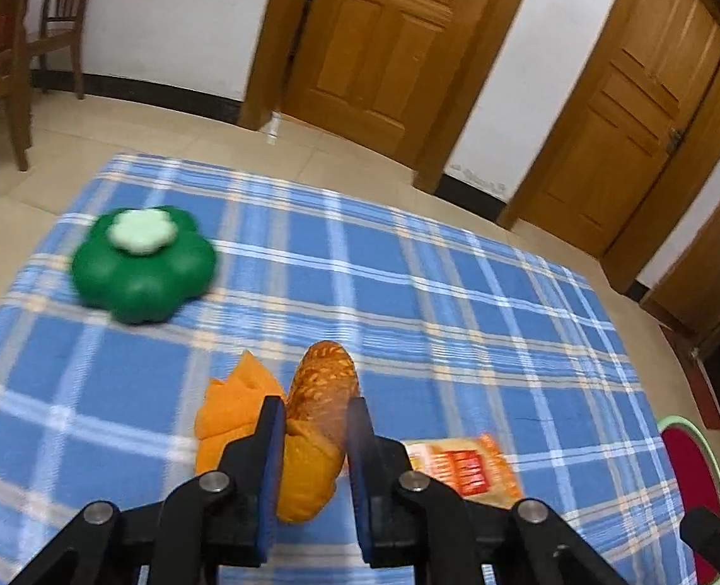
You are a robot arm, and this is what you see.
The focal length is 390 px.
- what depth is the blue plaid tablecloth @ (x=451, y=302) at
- 0.311 m or so.
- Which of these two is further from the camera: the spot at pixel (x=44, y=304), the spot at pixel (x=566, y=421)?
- The more distant is the spot at pixel (x=566, y=421).
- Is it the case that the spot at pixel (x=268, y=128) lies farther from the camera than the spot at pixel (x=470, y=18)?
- yes
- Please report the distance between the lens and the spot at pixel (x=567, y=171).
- About 1.811 m from the camera.
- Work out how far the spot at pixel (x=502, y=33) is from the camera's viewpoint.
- I'd say 1.260 m.
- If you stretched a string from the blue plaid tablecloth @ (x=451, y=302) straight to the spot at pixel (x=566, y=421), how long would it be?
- That's roughly 0.136 m.
